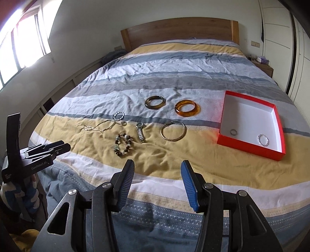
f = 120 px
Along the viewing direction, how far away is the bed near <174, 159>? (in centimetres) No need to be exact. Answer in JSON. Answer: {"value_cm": 27}
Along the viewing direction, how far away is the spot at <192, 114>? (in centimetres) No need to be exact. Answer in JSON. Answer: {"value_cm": 36}
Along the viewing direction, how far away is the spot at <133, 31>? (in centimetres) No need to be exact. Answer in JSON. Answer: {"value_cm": 140}
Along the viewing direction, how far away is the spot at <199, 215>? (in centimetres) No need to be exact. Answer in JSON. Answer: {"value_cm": 16}
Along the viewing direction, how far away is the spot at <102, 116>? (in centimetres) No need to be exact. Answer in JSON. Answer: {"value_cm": 44}
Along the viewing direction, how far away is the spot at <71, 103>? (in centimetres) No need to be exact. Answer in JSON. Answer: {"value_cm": 63}
